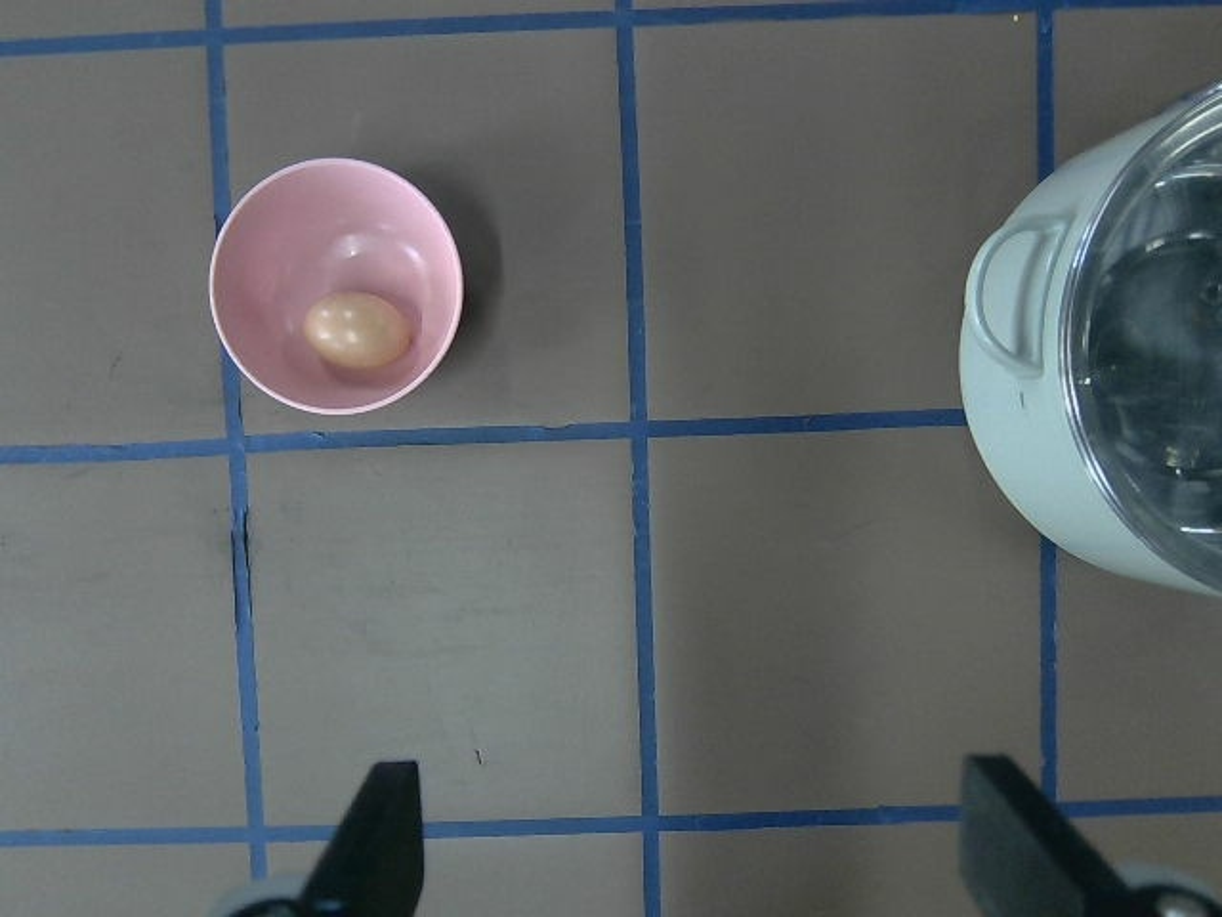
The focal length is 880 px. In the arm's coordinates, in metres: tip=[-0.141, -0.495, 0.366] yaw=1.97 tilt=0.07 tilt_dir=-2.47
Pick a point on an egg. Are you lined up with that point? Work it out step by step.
Egg: pixel (358, 327)
Spot straight below the gripper: (650, 535)
Offset right in the image ≈ -0.159 m
Offset up in the image ≈ 0.121 m
Image right, in the arm's axes = (cos(yaw), sin(yaw)) = (cos(1.97), sin(1.97)) = (-0.389, 0.921)
Image up, in the arm's axes = (-sin(yaw), cos(yaw)) = (-0.921, -0.389)
Move = offset right · image right + offset up · image up = -0.159 · (-0.389, 0.921) + 0.121 · (-0.921, -0.389) = (-0.050, -0.194) m
New position = tip + move = (-0.141, -0.495) + (-0.050, -0.194) = (-0.191, -0.689) m
Distance to move = √((-0.050)² + (-0.194)²) = 0.200 m
Lined up (within 0.02 m)? 0.200 ≥ 0.02, so no
